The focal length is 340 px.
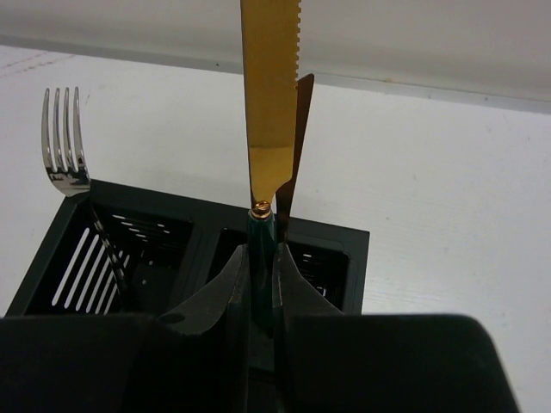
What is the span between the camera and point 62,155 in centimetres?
18.9

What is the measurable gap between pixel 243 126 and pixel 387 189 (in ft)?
0.57

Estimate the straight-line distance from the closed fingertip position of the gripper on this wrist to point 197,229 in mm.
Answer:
64

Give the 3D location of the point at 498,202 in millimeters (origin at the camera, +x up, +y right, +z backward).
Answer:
(7, 226, -345)

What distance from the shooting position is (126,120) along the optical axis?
393 mm

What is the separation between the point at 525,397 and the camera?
0.28m

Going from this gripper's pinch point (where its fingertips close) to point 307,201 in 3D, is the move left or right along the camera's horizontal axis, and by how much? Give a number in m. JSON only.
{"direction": "right", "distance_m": 0.036}

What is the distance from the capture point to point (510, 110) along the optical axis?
39.2 cm

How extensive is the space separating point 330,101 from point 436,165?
0.455ft

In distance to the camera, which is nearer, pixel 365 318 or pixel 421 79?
pixel 365 318

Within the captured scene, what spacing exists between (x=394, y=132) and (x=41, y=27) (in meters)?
0.48

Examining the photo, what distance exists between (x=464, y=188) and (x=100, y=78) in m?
0.44

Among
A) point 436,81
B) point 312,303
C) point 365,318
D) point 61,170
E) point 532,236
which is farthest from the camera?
point 436,81

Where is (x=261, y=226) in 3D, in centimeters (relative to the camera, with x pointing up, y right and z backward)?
(-0.6, -0.6, -12.1)

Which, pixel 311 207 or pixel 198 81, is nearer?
pixel 311 207

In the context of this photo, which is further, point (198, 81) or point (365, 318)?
point (198, 81)

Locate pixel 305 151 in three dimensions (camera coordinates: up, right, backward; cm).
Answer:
(6.3, 3.1, -37.3)

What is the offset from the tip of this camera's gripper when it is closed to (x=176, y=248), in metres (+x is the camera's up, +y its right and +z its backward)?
(-0.011, -0.071, -0.110)

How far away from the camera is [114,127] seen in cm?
38.9

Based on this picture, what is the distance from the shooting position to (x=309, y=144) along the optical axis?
37.6 centimetres

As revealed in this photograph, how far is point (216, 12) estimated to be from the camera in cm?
38.9

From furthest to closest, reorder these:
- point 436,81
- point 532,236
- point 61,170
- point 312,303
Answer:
1. point 436,81
2. point 532,236
3. point 61,170
4. point 312,303

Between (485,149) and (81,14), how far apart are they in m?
0.51

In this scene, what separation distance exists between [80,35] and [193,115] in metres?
0.21

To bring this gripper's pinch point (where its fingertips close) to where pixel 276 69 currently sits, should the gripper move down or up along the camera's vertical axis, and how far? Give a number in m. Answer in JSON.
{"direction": "up", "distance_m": 0.054}

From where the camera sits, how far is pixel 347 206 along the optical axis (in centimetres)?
34.6

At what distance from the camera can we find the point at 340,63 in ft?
1.41
